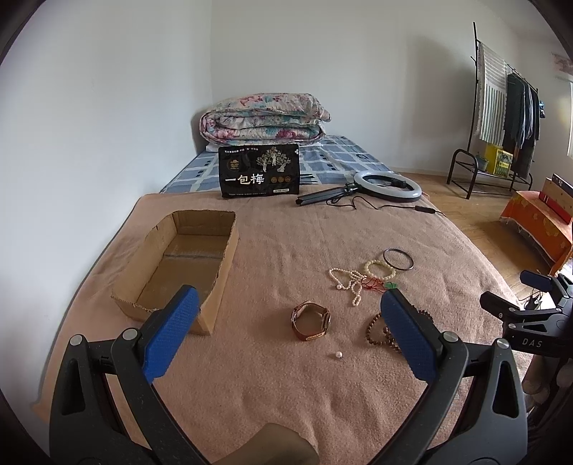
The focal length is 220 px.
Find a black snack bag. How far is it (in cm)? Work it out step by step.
Location: (259, 171)
Opposite edges: (218, 172), (299, 169)
Size in the image = √((299 − 218)² + (172 − 169)²) = 81 px
Physical size ≈ 23.8 cm
Depth = focal length × physical size ÷ size in the image = 220 × 23.8 ÷ 81 = 64.6 cm
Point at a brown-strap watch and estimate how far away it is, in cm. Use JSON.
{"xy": [311, 320], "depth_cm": 30.7}
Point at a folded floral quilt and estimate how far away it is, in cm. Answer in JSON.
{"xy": [263, 116], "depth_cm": 113.9}
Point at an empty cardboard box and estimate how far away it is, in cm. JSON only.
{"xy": [186, 265], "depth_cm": 39.6}
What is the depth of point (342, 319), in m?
0.307
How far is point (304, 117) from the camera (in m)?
1.150
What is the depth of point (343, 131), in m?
1.670
